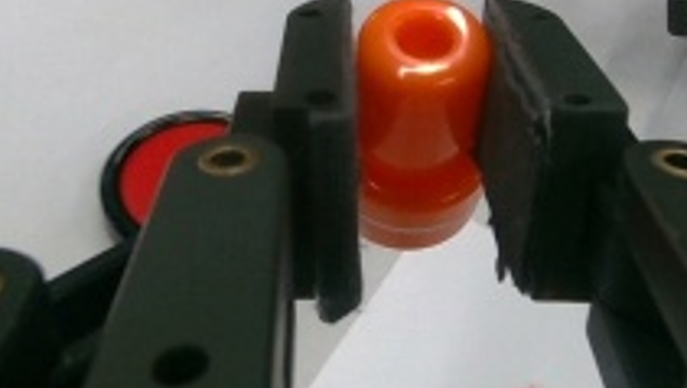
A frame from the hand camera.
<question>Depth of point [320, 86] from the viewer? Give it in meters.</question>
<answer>0.085 m</answer>
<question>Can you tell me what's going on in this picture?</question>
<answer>A black gripper has its jaws around a glossy orange rounded object, with a black-rimmed red disc lying on the pale surface behind it.</answer>
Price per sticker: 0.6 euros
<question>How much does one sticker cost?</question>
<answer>One sticker costs 0.6 euros.</answer>
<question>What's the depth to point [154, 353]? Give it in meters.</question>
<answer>0.054 m</answer>
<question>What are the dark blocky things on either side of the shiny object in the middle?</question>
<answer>They are the jaws of a gripper.</answer>
